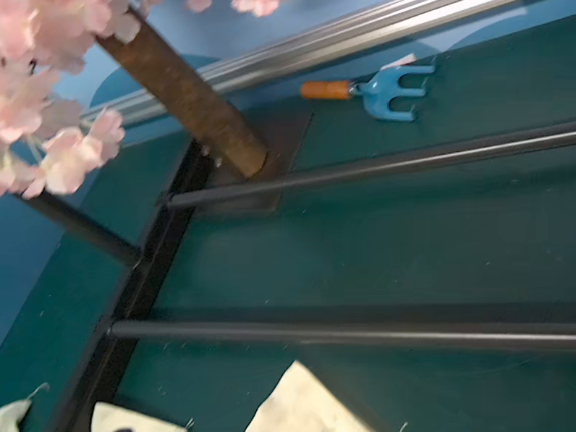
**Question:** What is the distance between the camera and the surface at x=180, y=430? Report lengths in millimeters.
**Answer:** Approximately 489 millimeters.

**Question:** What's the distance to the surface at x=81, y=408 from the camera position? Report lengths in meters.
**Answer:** Approximately 0.56 meters.

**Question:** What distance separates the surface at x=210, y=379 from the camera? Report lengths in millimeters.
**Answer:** Approximately 507 millimeters.

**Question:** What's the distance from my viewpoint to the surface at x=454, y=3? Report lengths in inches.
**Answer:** Approximately 18 inches.

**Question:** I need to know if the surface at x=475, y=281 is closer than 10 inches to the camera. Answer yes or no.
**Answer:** No.

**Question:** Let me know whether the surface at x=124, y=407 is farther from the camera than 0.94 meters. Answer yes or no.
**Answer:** No.

